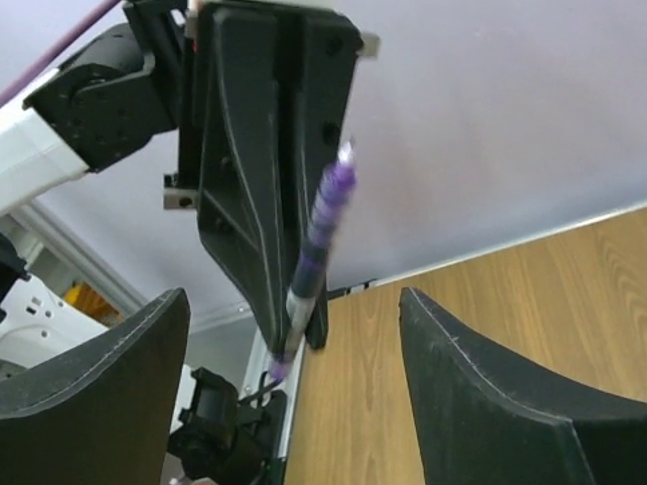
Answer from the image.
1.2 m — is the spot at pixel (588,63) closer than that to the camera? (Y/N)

Y

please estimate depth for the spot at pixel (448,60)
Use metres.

The camera sees the spot at pixel (448,60) at a depth of 0.562 m.

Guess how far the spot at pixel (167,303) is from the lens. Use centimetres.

In this image, the depth of the spot at pixel (167,303) is roughly 13.0 cm.

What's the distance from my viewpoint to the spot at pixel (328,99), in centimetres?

The spot at pixel (328,99) sits 20.1 cm from the camera.

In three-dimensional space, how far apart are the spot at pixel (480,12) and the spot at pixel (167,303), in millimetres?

The spot at pixel (167,303) lies at a distance from the spot at pixel (480,12) of about 506 mm.

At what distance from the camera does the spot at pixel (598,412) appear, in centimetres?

From the lens, the spot at pixel (598,412) is about 6.2 cm away.

